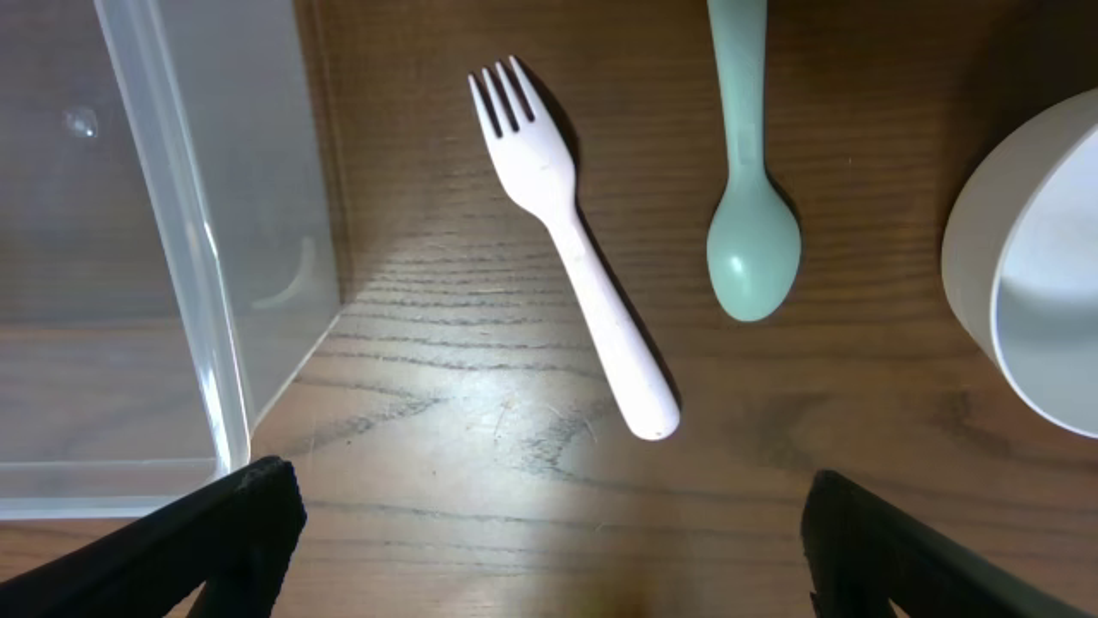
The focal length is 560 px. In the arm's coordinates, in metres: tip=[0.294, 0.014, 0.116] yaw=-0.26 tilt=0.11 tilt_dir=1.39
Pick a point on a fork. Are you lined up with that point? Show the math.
Fork: at (532, 160)
Going straight down, the gripper lands at: (548, 291)
Gap right in the image ≈ -0.005 m
Gap up in the image ≈ 0.050 m
Image right, in the arm's axes = (cos(yaw), sin(yaw)) = (cos(-0.26), sin(-0.26)) = (0.966, -0.257)
Image up, in the arm's axes = (-sin(yaw), cos(yaw)) = (0.257, 0.966)
Move = gap right × image right + gap up × image up = -0.005 × (0.966, -0.257) + 0.050 × (0.257, 0.966) = (0.008, 0.050) m
Target = tip + move = (0.294, 0.014) + (0.008, 0.050) = (0.302, 0.064) m
Distance to move = √(0.008² + 0.050²) = 0.051 m
Lined up (within 0.02 m)? 0.051 ≥ 0.02, so no
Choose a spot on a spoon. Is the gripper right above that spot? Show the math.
Spoon: at (752, 246)
Going straight down, the gripper lands at: (548, 291)
Gap right in the image ≈ 0.073 m
Gap up in the image ≈ 0.021 m
Image right, in the arm's axes = (cos(yaw), sin(yaw)) = (cos(-0.26), sin(-0.26)) = (0.966, -0.257)
Image up, in the arm's axes = (-sin(yaw), cos(yaw)) = (0.257, 0.966)
Move = gap right × image right + gap up × image up = 0.073 × (0.966, -0.257) + 0.021 × (0.257, 0.966) = (0.076, 0.002) m
Target = tip + move = (0.294, 0.014) + (0.076, 0.002) = (0.370, 0.016) m
Distance to move = √(0.076² + 0.002²) = 0.076 m
Lined up (within 0.02 m)? 0.076 ≥ 0.02, so no
